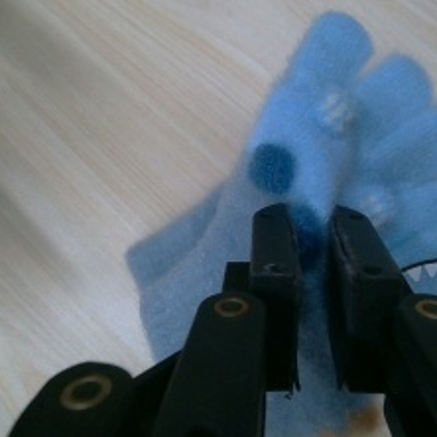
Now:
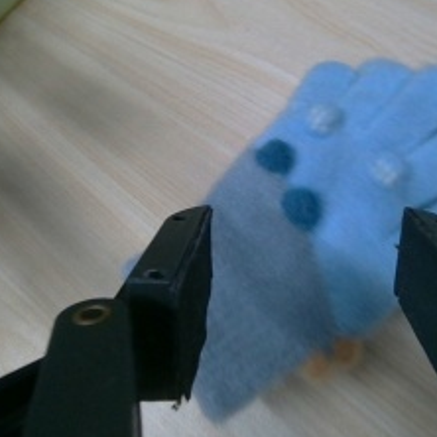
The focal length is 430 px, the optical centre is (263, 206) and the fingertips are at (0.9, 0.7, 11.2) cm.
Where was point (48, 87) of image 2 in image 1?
[11, 45]
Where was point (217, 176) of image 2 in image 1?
[195, 175]
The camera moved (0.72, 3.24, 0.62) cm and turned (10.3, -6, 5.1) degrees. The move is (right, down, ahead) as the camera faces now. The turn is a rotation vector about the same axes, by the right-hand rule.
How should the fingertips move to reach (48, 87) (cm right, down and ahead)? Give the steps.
In image 1: (11, 45)
Lens distortion: small
With the camera's turn undone = (11, 45) rotated by (-10.3, 6, -5.1) degrees = (69, 153)
Shift in y = 153 - 87 = 66 px
Pixels from centre = 153 - 206 = -53 px
Depth = (focal length × move down - pixels from centre × move ahead) / shift = (430 × 3.24 - (-53) × 0.62) / 66 = (1393.2 - (-32.86)) / 66 = 1426.06 / 66 = 21.6 cm
Right of the camera = (x - centre x) × depth / focal length = (48 - 263) × 21.6 / 430 = -10.8 cm
Down from the camera = (y - centre y) × depth / focal length = (87 - 206) × 21.6 / 430 = -6.0 cm
Offset = (right, down, depth) - fingertips = (-10.8, -6.0, 21.6) - (0.9, 0.7, 11.2) = (-11.7, -6.7, 10.4) cm
Would closing now pinch that exact spot? no
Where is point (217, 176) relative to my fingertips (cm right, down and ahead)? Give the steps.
In image 1: (195, 175)
Lens distortion: small
With the camera's turn undone = (195, 175) rotated by (-10.3, 6, -5.1) degrees = (241, 257)
Shift in y = 257 - 176 = 81 px
Pixels from centre = 257 - 206 = 51 px
Depth = (focal length × move down - pixels from centre × move ahead) / shift = (430 × 3.24 - 51 × 0.62) / 81 = (1393.2 - 31.62) / 81 = 1361.58 / 81 = 16.8 cm
Right of the camera = (x - centre x) × depth / focal length = (217 - 263) × 16.8 / 430 = -1.8 cm
Down from the camera = (y - centre y) × depth / focal length = (176 - 206) × 16.8 / 430 = -1.2 cm
Offset = (right, down, depth) - fingertips = (-1.8, -1.2, 16.8) - (0.9, 0.7, 11.2) = (-2.7, -1.9, 5.6) cm
Would closing now pinch that exact spot? no
